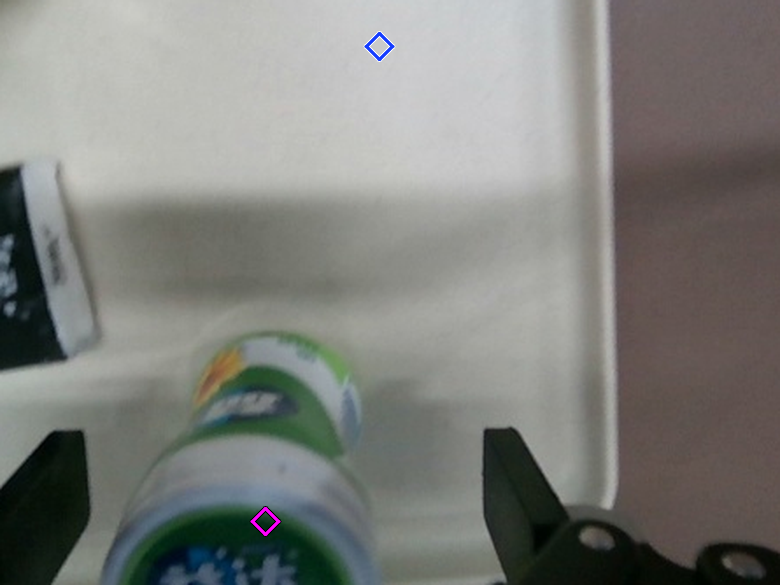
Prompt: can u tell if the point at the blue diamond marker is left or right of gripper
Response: Right.

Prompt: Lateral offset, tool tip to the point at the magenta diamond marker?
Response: Left by 2mm.

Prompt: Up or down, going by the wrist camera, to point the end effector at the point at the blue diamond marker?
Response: Up.

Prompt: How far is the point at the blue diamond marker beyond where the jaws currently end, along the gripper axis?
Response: About 46mm.

